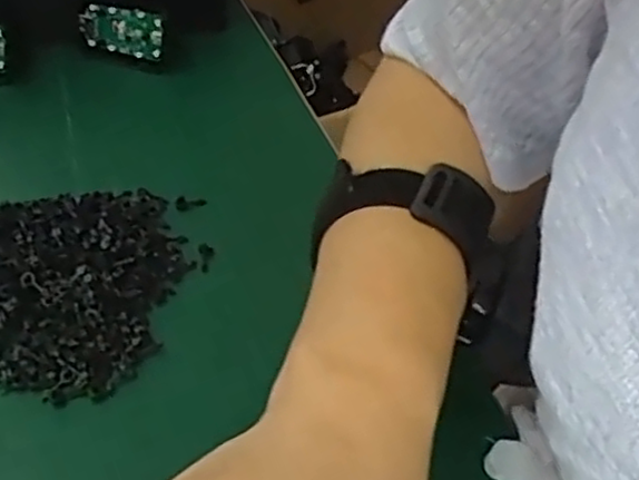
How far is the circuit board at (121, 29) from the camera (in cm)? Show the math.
Edges: (78, 19), (163, 40)
True span ≈ 6.2 cm
Apparent span = √((163 - 78)² + (40 - 19)²) = 88 px
Focal length ≈ 780 px
Distance = focal length · true span / apparent span = 780 · 6.2 / 88 = 55.0 cm
